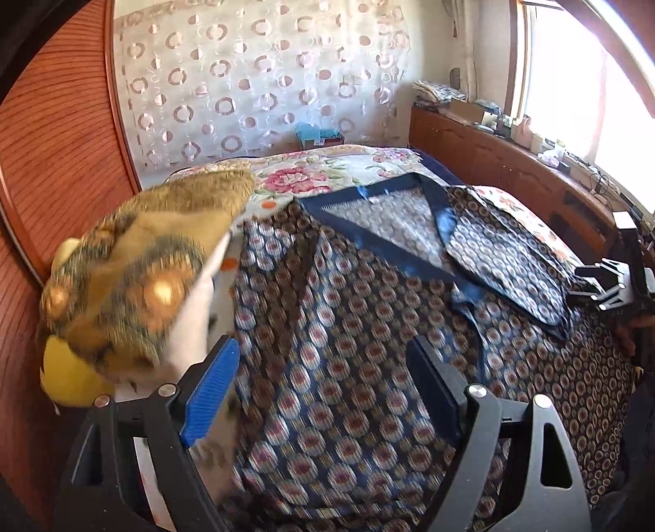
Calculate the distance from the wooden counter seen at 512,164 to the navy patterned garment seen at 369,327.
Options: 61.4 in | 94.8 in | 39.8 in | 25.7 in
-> 61.4 in
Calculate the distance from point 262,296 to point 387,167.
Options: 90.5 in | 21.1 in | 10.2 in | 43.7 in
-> 43.7 in
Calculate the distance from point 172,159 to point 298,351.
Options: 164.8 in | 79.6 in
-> 79.6 in
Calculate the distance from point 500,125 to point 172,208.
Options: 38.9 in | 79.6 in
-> 79.6 in
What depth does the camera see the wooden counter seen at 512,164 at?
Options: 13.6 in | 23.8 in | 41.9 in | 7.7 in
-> 41.9 in
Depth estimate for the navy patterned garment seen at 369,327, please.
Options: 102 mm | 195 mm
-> 195 mm
